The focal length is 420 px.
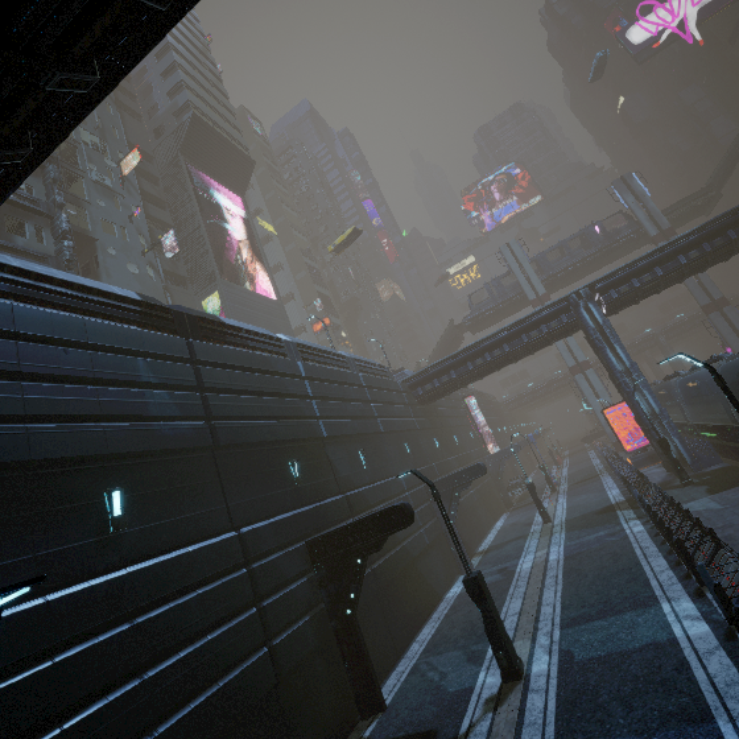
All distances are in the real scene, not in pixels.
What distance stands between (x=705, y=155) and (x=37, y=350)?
101 metres

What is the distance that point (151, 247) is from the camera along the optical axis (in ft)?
104

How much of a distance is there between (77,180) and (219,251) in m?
47.0

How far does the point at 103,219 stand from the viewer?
30423 millimetres

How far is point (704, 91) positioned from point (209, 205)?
277 ft

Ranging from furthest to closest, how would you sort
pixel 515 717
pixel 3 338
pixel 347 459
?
pixel 347 459, pixel 515 717, pixel 3 338

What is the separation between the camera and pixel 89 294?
11.5 meters

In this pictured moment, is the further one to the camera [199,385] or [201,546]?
[199,385]

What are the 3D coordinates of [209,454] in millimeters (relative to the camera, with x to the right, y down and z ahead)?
(-4557, 2396, 12229)

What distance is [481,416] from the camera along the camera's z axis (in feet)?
166

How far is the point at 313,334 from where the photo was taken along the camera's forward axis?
2695 inches

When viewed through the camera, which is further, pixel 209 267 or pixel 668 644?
pixel 209 267

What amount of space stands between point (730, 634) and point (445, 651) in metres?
8.32

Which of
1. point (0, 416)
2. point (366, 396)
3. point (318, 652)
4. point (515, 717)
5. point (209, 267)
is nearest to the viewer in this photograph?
point (0, 416)

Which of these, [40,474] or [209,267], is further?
[209,267]

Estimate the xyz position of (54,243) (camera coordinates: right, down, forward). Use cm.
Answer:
(-1820, -735, 2429)

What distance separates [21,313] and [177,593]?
6966 mm

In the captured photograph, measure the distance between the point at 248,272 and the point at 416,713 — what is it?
43.5 m

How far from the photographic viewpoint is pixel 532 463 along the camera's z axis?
66.6m

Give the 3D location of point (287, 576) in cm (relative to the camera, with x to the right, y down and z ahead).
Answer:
(-234, 587, 1242)

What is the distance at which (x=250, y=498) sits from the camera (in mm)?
12839

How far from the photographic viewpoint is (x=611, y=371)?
27098mm

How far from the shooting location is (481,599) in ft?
37.5
